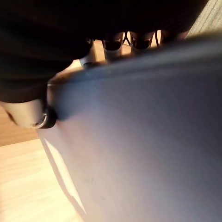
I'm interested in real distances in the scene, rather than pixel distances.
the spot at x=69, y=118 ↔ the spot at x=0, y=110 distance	381 mm
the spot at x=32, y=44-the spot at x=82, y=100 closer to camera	the spot at x=32, y=44
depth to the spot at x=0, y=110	374 mm
